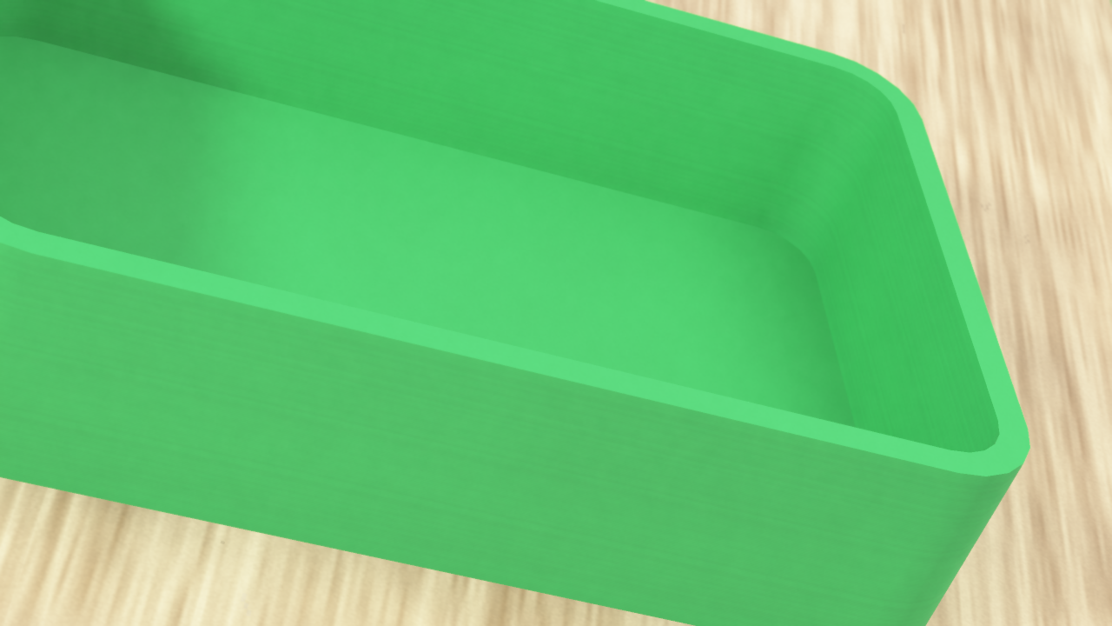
Which of the spot at 470,170 or the spot at 112,596 is the shorter distance from the camera?
1) the spot at 112,596 2) the spot at 470,170
=> 1)
The spot at 286,504 — depth?
1) 201.5 cm 2) 42.4 cm 3) 19.5 cm 4) 92.5 cm
=> 2)
quick q: the spot at 708,343 farther from cam than the spot at 111,430?
1) No 2) Yes
=> 2)
is the spot at 711,608 behind the spot at 512,189 depth-wise
1) Yes 2) No
=> 2)
